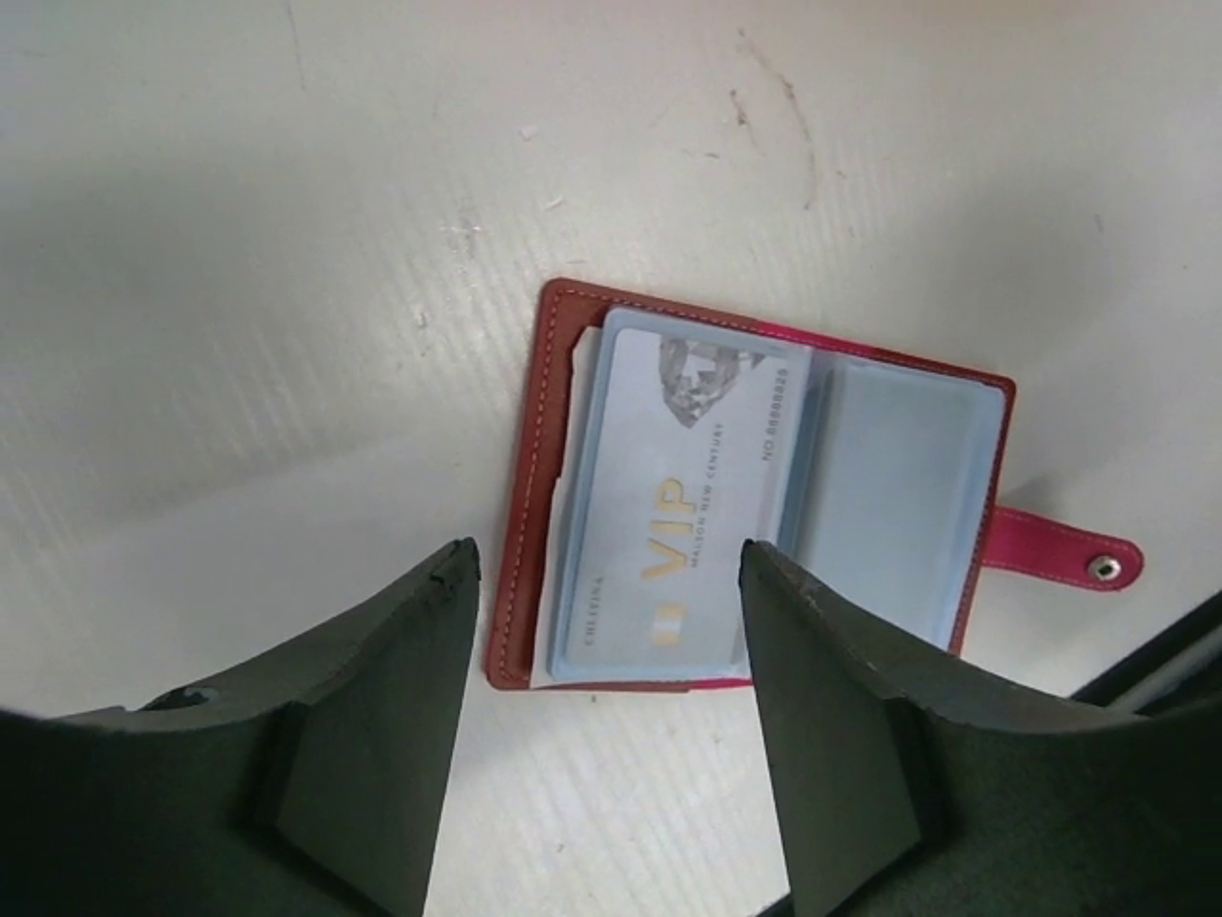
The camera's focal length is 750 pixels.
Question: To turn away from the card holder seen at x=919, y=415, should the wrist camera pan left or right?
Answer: left

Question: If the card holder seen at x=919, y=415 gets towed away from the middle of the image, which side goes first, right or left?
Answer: right

